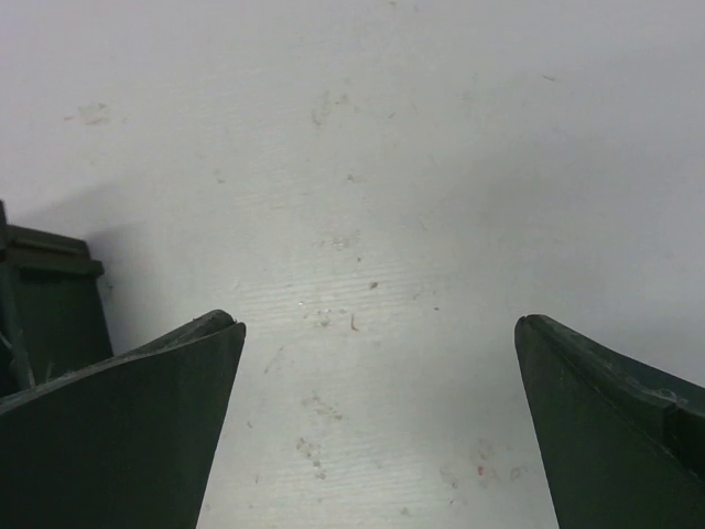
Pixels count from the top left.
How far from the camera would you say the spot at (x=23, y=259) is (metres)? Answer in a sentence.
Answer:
Seen from the camera, the spot at (x=23, y=259) lies at a depth of 0.287 m.
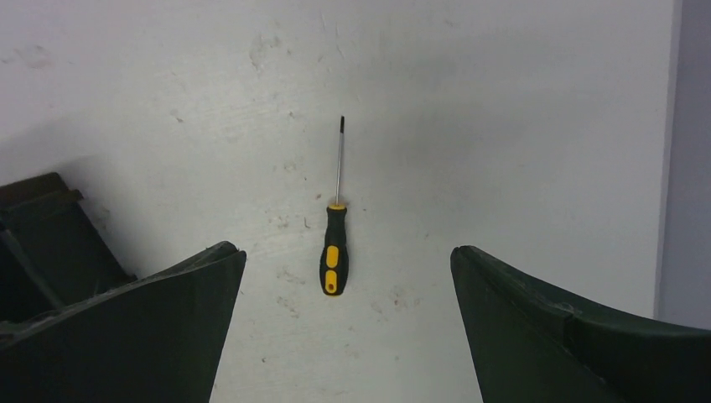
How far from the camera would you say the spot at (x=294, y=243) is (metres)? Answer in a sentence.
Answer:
Seen from the camera, the spot at (x=294, y=243) lies at a depth of 0.338 m.
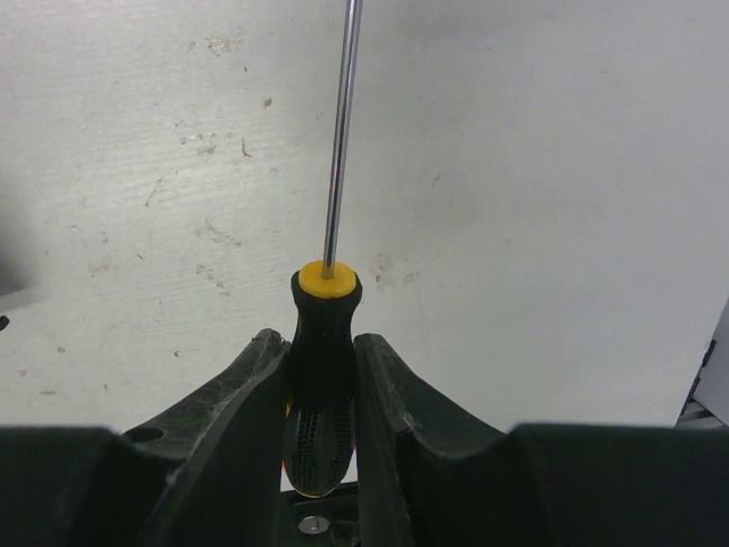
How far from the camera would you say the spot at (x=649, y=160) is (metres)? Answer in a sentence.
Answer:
Seen from the camera, the spot at (x=649, y=160) lies at a depth of 0.310 m.
